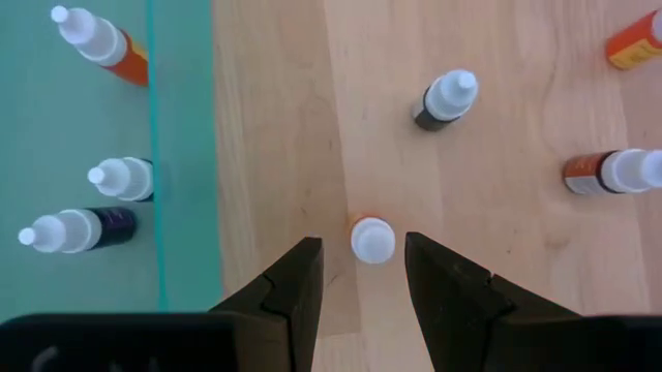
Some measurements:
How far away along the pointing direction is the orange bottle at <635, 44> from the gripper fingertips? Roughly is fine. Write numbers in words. seven centimetres
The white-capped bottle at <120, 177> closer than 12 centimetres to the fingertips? yes
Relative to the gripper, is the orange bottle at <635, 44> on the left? no
